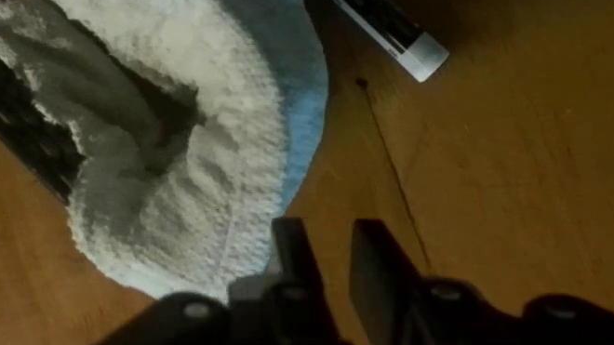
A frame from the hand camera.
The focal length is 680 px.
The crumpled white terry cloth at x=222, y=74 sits 184 millimeters from the camera.
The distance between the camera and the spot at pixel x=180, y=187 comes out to 194 millimeters.
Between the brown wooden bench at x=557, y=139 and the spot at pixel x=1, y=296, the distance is 288 millimeters.
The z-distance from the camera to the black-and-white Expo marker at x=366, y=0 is 318 millimeters.
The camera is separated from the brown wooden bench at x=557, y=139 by 341 millimeters.
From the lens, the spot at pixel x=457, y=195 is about 342 millimeters away.
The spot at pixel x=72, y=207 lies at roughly 200 millimeters from the camera.
